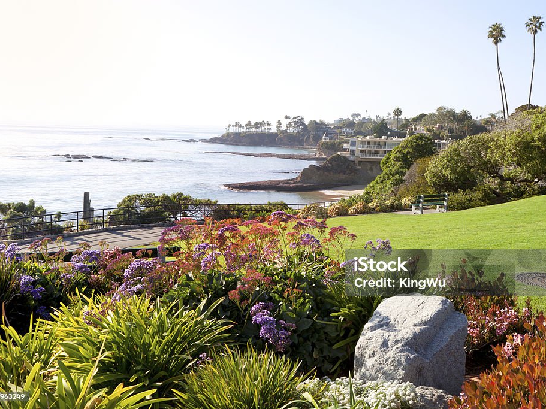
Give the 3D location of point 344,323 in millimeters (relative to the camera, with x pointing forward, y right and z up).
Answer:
(4969, 784, -1294)

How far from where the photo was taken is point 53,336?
4.33m

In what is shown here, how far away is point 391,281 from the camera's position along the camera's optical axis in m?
5.27

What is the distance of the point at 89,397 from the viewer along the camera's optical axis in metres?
3.20

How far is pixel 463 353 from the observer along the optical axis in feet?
13.9

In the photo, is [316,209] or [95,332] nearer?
[95,332]

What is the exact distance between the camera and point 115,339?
12.7 feet

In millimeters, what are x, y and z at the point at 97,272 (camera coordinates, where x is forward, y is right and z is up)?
(7292, -2765, -1078)

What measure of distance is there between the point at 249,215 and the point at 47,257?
16829mm

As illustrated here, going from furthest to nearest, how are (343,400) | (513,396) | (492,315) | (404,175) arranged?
(404,175)
(492,315)
(343,400)
(513,396)

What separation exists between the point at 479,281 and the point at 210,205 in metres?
22.3

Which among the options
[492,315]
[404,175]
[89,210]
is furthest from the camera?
[404,175]

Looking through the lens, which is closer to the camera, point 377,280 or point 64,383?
point 64,383

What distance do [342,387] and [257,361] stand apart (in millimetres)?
733

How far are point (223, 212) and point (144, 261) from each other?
21243 mm

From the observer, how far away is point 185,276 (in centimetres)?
566

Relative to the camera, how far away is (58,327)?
14.6ft

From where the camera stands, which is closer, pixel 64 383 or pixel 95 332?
pixel 64 383

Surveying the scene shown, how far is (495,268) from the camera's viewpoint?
29.4 feet

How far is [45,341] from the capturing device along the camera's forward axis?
4.19 metres

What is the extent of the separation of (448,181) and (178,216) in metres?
18.1

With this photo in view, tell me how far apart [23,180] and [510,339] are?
88043mm

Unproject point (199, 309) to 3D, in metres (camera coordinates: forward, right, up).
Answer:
(4.70, -0.75, -1.08)
